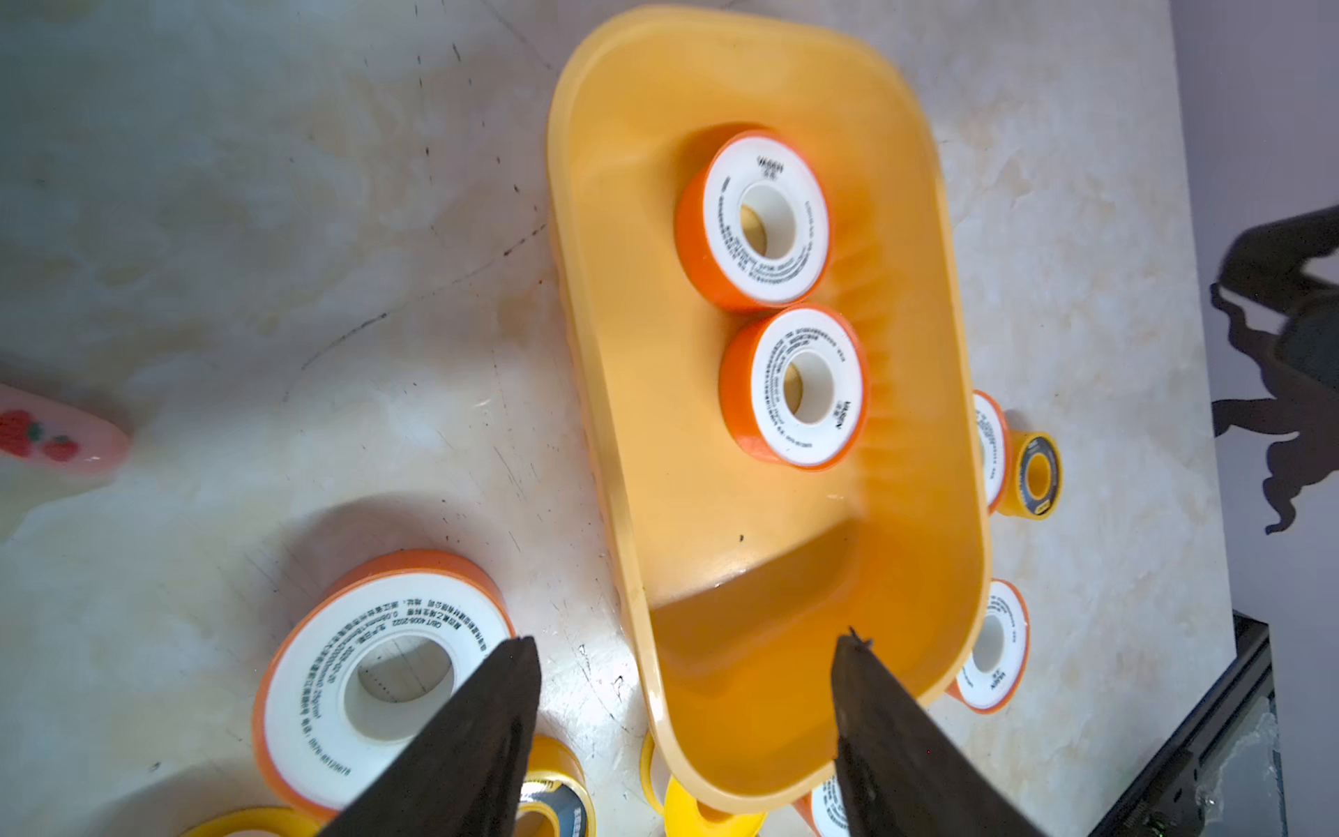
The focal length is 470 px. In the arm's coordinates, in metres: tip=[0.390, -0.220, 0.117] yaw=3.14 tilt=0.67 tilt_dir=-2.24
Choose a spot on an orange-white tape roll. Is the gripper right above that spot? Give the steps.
Orange-white tape roll: at (820, 411)
Spot straight below the gripper: (563, 550)
Gap right in the image ≈ 0.114 m
Gap up in the image ≈ 0.052 m
Image right, in the arm's axes = (cos(yaw), sin(yaw)) = (cos(3.14), sin(3.14)) = (-1.000, 0.002)
Image up, in the arm's axes = (-sin(yaw), cos(yaw)) = (-0.002, -1.000)
Move = gap right · image right + gap up · image up = 0.114 · (-1.000, 0.002) + 0.052 · (-0.002, -1.000) = (-0.114, -0.052) m
Goal = tip + move = (0.390, -0.220) + (-0.114, -0.052) = (0.276, -0.272) m
Length of the move = √((-0.114)² + (-0.052)²) = 0.125 m
Lined up (within 0.02 m)? 0.125 ≥ 0.02, so no
